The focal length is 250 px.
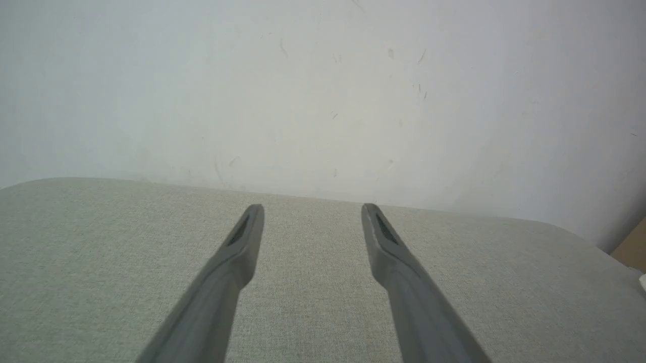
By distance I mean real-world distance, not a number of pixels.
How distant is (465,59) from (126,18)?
0.626m

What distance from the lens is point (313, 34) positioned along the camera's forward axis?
0.445 meters

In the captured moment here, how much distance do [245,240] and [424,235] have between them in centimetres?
34.8

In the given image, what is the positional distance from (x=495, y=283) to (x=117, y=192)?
0.528 meters

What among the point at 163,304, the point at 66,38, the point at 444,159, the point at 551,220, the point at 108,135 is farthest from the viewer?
the point at 551,220

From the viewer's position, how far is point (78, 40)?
412mm

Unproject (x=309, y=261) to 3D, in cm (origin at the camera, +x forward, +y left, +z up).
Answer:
(27.9, 1.2, -9.7)

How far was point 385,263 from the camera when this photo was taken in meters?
0.077

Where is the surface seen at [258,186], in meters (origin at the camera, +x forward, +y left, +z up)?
(0.576, 0.144, -0.028)

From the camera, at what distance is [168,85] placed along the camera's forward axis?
462 mm

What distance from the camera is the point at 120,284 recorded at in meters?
0.217

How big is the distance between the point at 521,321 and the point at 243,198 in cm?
37.9

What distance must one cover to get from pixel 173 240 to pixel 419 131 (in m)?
0.504

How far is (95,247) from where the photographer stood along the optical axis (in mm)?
252

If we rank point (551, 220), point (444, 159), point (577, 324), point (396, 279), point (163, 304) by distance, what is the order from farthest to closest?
point (551, 220) > point (444, 159) > point (577, 324) > point (163, 304) > point (396, 279)

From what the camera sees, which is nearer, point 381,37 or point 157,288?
point 157,288

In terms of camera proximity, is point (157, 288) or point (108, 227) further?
point (108, 227)

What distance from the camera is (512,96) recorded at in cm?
53.6

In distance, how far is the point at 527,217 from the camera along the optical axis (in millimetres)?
708

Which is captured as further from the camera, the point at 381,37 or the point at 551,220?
the point at 551,220

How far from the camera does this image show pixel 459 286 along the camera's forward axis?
0.280 meters

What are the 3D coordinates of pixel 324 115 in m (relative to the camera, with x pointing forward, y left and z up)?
(0.515, -0.007, 0.123)

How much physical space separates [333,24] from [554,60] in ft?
1.597
